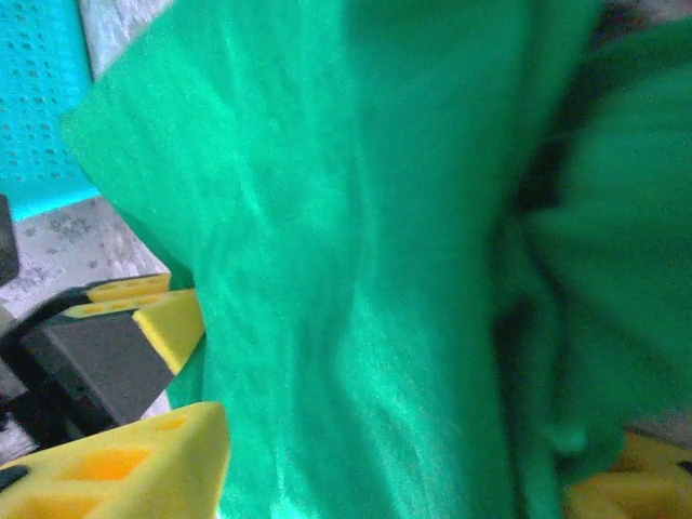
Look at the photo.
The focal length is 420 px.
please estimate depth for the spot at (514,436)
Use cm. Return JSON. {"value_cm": 7.3}
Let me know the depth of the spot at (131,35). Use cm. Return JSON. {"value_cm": 26.9}
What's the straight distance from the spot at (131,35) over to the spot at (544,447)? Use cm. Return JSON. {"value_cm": 31.6}
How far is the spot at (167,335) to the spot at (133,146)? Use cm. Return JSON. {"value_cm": 8.3}
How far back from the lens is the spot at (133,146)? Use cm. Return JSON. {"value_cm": 15.3}
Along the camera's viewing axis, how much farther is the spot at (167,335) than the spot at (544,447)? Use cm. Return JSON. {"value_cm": 12.0}
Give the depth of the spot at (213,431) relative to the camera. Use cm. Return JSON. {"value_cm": 8.5}
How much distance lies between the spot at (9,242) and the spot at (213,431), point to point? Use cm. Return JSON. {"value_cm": 18.9}
